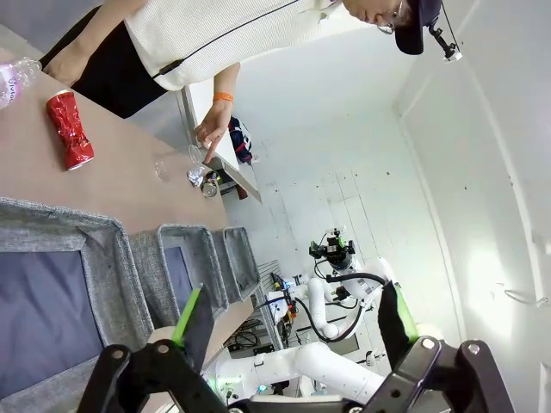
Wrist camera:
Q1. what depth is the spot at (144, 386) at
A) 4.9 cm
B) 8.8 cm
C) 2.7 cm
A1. B) 8.8 cm

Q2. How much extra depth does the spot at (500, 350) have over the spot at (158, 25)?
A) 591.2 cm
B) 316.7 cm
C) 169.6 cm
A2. C) 169.6 cm

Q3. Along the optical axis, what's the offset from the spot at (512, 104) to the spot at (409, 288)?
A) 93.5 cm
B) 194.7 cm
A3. B) 194.7 cm

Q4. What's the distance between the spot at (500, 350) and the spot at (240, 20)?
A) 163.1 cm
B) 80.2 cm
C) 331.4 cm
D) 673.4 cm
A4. C) 331.4 cm

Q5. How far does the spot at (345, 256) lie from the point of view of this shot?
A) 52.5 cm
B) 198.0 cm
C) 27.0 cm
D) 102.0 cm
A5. D) 102.0 cm

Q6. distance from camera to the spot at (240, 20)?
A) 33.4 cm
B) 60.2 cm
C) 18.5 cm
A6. B) 60.2 cm

